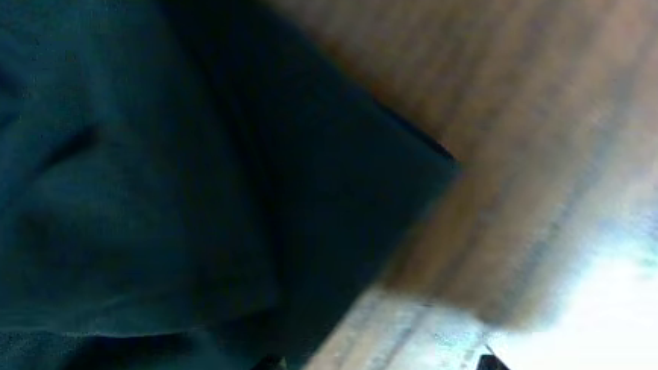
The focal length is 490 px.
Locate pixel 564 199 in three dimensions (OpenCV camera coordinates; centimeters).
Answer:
(4.9, 0.3, 9.8)

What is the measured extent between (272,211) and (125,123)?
37mm

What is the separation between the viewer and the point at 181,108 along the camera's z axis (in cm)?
11.1

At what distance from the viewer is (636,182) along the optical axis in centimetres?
9.3

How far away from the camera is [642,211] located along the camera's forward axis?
0.094 metres

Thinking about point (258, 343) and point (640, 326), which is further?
point (258, 343)

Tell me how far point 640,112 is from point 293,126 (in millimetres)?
72

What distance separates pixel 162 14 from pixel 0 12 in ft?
0.157

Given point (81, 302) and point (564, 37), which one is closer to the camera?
point (564, 37)

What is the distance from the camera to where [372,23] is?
106 mm

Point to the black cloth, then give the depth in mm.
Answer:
(82, 172), 117 mm

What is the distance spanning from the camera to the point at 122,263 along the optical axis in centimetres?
11.6

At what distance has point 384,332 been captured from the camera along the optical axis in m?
0.116

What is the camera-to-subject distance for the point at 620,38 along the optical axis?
0.091m

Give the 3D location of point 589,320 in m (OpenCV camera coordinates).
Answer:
(0.057, 0.030, 0.100)

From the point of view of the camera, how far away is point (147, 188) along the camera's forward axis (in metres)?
0.113

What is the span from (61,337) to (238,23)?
9.2 cm
